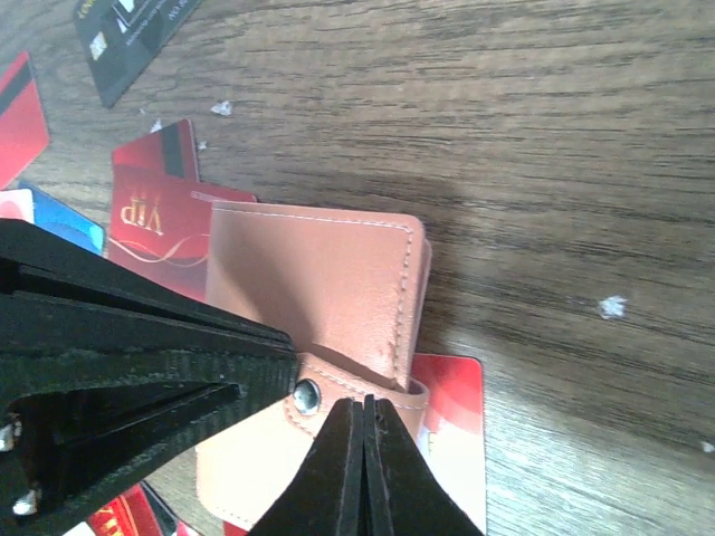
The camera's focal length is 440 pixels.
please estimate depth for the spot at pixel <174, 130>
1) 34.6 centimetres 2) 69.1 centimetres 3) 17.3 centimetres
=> 3)
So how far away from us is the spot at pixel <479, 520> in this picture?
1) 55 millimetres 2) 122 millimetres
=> 2)
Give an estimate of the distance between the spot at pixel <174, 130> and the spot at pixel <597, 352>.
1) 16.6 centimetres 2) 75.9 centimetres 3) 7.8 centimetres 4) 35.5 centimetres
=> 1)
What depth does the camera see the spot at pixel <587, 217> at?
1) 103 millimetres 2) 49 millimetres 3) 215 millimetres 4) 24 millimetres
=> 1)
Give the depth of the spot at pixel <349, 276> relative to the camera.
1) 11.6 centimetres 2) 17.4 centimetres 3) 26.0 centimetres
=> 1)
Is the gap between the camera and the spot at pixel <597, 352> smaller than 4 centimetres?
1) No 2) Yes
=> 1)
